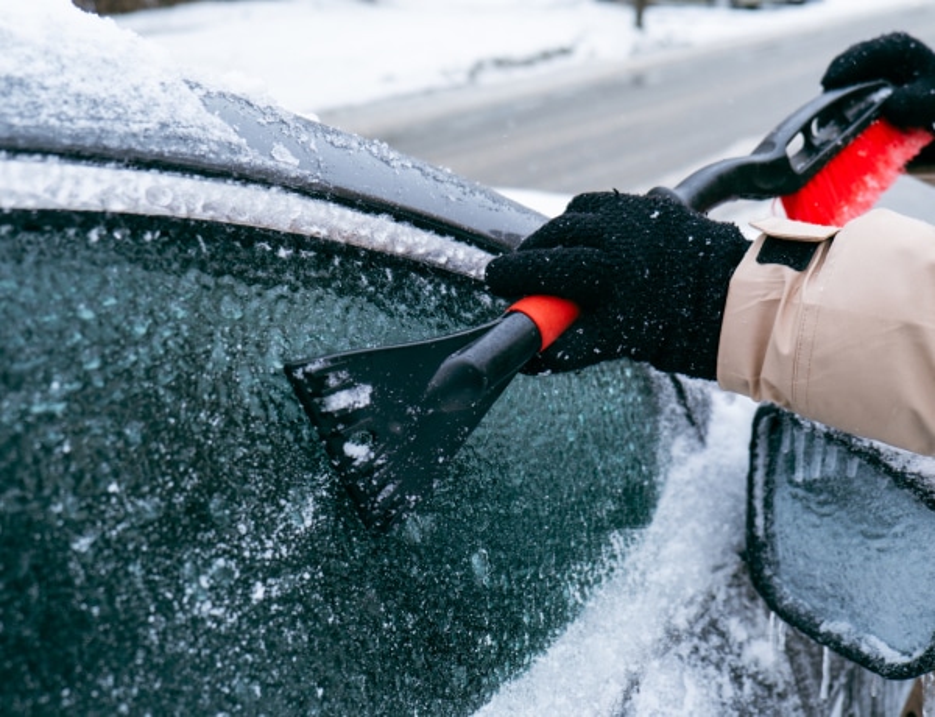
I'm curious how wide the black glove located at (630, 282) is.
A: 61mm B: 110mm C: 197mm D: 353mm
B
